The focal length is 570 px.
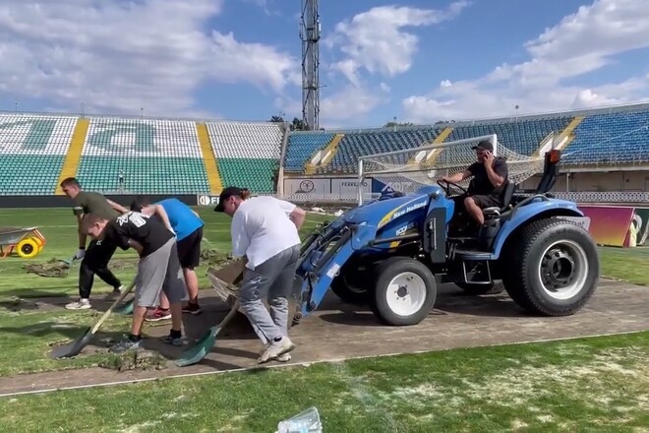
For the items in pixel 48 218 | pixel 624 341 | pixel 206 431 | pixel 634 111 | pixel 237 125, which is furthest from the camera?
pixel 237 125

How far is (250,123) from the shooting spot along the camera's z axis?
57.7 m

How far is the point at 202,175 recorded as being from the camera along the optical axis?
48406 millimetres

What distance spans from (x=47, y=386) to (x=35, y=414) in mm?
623

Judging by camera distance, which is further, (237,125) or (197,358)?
(237,125)

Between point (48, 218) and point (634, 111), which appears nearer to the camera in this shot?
point (48, 218)

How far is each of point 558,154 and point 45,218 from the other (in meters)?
27.9

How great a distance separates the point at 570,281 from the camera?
6652mm

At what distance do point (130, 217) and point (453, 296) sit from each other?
14.6 ft

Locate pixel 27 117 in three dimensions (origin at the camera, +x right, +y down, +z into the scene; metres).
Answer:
(-26.84, -8.92, 51.72)

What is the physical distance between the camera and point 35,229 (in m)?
13.5

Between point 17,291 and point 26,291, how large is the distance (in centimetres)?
14

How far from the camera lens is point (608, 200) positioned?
3291cm

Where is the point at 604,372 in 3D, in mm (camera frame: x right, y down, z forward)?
(2208, 1230, 4523)

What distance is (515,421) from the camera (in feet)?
11.9

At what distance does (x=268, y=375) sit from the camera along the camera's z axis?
453 centimetres

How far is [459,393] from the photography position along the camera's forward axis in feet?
13.5

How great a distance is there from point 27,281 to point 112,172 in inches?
1562

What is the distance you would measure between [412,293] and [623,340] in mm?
2044

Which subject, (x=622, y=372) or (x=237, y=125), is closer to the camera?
(x=622, y=372)

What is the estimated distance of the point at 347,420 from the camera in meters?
3.64

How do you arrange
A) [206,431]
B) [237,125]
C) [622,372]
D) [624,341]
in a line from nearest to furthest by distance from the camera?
[206,431] → [622,372] → [624,341] → [237,125]

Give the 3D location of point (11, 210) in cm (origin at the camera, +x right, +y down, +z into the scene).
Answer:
(-2179, -44, 3988)
